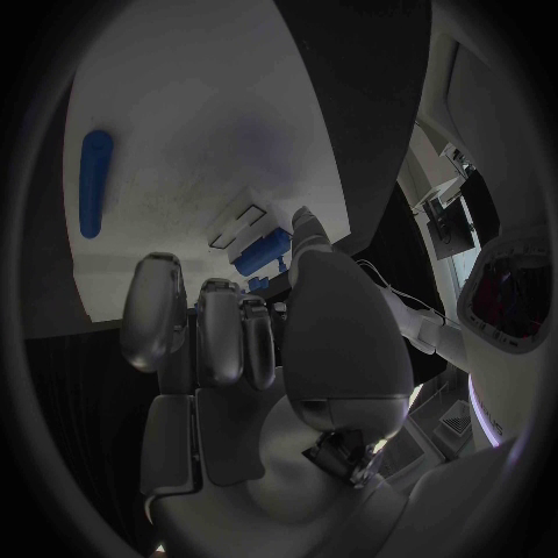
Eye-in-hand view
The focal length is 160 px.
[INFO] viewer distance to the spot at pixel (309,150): 9.8 centimetres.
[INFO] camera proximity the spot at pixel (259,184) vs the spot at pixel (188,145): The spot at pixel (188,145).
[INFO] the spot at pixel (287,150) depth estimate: 9.2 centimetres.
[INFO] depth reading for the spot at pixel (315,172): 12.1 centimetres.
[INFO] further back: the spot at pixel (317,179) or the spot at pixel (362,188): The spot at pixel (362,188).
